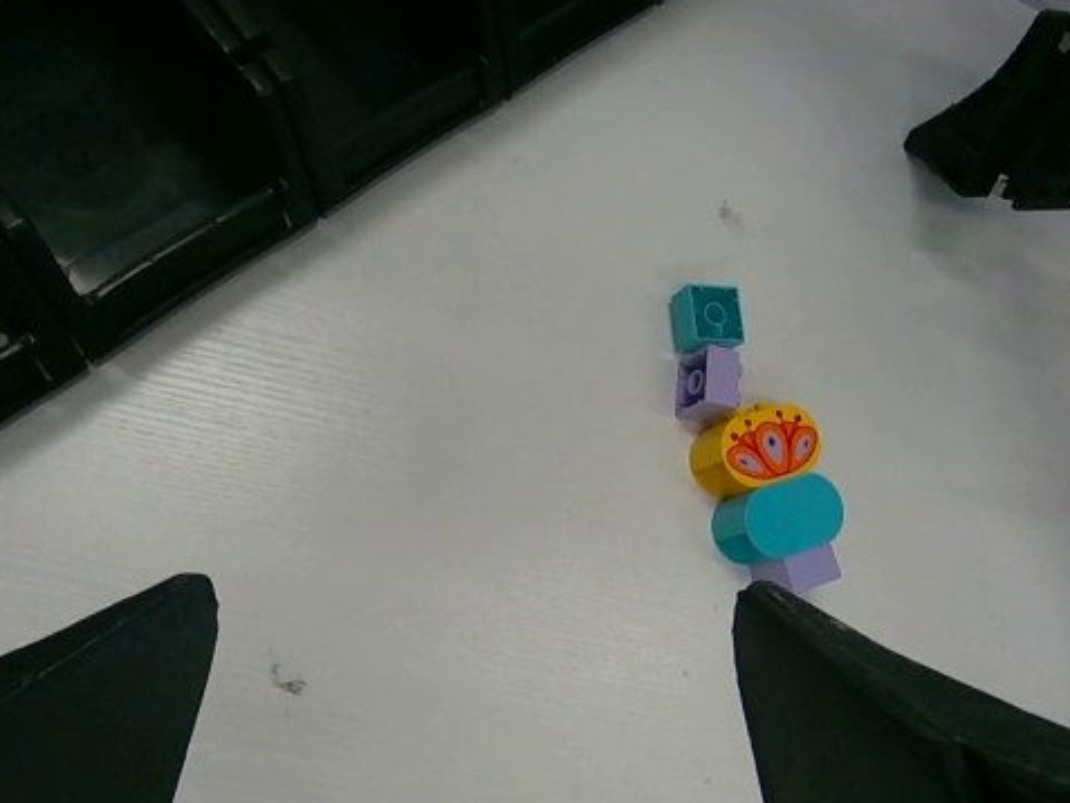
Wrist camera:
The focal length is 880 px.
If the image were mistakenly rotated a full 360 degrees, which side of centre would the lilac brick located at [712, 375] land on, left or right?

right

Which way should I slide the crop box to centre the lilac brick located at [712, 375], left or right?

right

